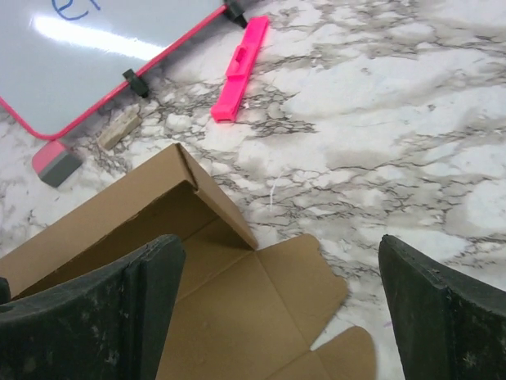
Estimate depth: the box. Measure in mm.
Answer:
274 mm
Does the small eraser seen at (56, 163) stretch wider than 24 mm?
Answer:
Yes
